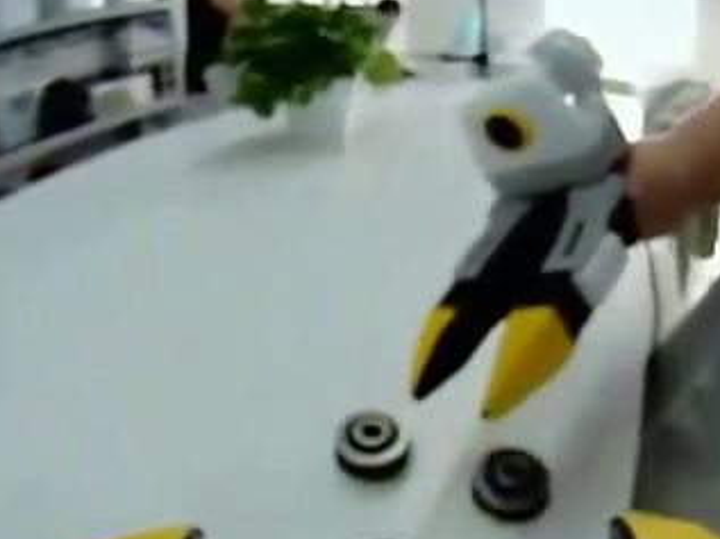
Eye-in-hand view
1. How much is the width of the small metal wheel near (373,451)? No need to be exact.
4 cm
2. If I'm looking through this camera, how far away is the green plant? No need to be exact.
74 cm
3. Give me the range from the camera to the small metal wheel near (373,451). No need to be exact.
25 cm
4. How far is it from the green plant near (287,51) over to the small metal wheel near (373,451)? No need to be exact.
74 cm
